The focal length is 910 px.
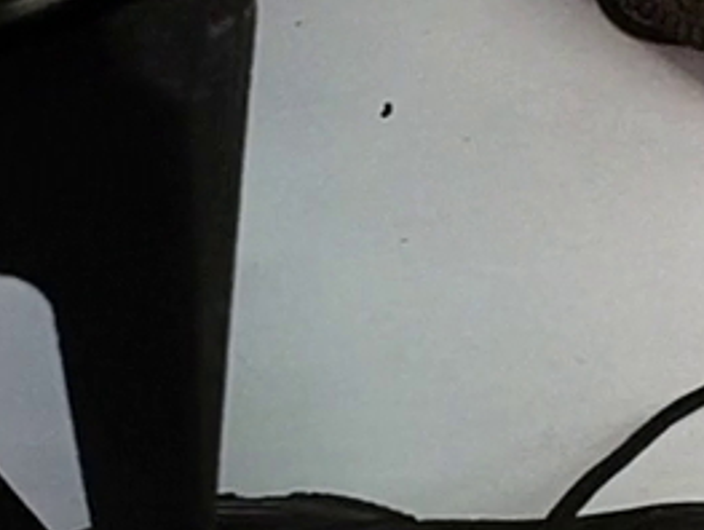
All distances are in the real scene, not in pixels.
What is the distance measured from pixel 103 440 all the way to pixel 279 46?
23.7 centimetres

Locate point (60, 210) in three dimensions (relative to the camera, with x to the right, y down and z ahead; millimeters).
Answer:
(-18, -4, 55)

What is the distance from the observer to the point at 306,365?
0.25 m

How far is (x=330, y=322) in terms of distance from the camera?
252mm

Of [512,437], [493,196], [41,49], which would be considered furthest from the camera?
[493,196]

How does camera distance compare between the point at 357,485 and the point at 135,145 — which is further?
the point at 357,485

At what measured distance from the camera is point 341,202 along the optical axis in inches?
10.34

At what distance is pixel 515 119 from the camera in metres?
0.25

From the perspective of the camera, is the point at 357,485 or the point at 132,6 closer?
the point at 132,6

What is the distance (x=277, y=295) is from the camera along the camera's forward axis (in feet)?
0.85

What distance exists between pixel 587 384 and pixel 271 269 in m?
0.10

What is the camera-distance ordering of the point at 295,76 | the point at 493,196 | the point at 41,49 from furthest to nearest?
the point at 295,76
the point at 493,196
the point at 41,49

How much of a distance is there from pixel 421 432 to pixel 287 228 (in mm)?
73

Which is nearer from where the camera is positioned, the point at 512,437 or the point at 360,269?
the point at 512,437

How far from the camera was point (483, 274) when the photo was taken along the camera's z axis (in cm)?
24.2

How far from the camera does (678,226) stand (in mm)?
227

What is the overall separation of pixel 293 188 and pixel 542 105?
0.08m

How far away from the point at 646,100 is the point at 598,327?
0.07m

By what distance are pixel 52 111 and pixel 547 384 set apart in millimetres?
192

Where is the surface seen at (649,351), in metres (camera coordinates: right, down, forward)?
(0.075, 0.021, 0.221)

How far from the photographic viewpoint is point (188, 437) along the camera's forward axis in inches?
2.62

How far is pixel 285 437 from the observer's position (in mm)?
246

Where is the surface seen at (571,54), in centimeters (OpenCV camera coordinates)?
(6.3, -6.0, 25.3)
